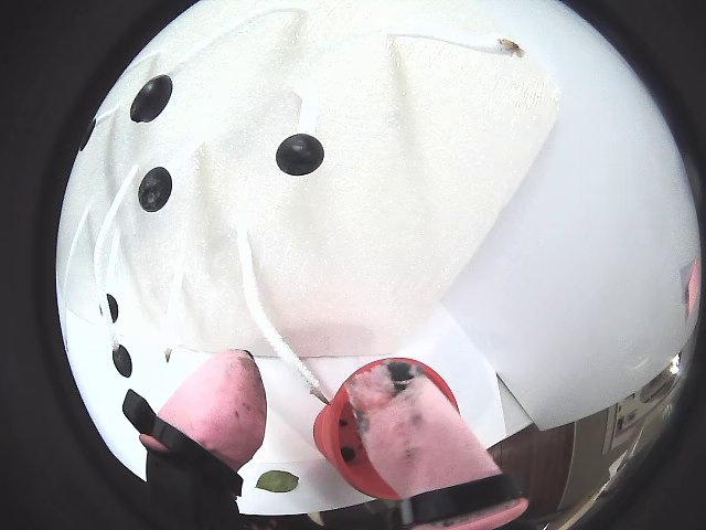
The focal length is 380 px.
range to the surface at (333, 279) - 145 millimetres.
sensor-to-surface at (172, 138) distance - 148 millimetres.
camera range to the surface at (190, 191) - 147 millimetres.
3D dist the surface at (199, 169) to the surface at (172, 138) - 16 millimetres.
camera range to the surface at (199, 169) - 147 millimetres.
